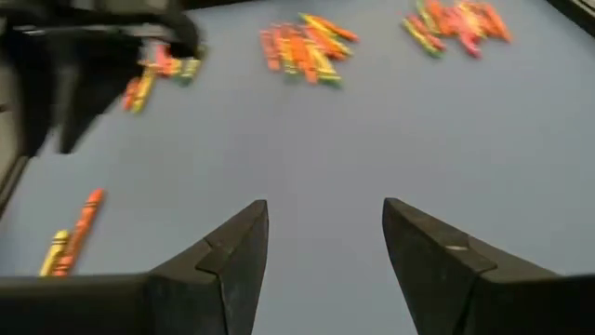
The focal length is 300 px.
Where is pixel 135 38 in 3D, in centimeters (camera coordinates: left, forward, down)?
(10.5, 19.7, -8.3)

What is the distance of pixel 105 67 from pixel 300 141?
189 millimetres

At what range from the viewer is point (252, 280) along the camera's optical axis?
0.083 m

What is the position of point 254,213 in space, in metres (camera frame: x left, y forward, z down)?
(0.013, 0.092, 0.014)

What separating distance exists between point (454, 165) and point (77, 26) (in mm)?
326

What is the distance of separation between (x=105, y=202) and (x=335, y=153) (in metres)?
0.238

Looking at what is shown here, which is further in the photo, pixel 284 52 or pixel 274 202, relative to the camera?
pixel 284 52

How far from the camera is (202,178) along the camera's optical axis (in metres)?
0.311

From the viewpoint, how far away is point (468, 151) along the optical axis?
0.308 m

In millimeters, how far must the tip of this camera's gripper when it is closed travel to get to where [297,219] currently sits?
172

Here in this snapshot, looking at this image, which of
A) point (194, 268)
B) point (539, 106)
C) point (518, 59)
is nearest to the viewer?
point (194, 268)

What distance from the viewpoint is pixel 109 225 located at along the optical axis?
28.7 cm

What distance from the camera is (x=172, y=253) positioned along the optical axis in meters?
0.267

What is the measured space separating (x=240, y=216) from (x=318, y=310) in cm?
17.5

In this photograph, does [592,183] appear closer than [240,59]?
Yes

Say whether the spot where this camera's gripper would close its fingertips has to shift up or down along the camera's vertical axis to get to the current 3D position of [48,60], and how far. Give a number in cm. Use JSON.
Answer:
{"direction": "up", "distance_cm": 9.2}

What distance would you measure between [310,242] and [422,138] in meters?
0.165

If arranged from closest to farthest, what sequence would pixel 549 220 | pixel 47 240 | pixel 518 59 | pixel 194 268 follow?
pixel 194 268 → pixel 549 220 → pixel 47 240 → pixel 518 59

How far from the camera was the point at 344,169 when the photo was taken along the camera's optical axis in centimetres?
30.5

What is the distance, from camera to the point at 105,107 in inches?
8.19

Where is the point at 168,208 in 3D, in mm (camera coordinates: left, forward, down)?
(123, 293, 42)

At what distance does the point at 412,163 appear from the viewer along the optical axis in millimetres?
304

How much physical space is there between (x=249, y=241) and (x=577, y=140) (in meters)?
0.380

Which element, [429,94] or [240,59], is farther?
[240,59]

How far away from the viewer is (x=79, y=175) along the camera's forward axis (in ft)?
1.063

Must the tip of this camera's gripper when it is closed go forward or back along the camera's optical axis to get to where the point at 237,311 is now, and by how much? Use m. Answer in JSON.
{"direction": "back", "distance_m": 0.039}

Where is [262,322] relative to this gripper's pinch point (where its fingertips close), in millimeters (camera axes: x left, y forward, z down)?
(36, 121, 101)
